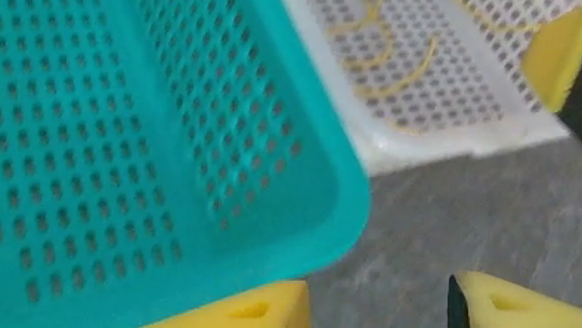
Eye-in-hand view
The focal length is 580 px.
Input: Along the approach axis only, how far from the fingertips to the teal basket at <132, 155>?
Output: The teal basket at <132, 155>: 187 mm.
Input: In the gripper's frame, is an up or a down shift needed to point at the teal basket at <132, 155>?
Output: The gripper should go down.
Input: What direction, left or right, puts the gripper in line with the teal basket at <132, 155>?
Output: Left!
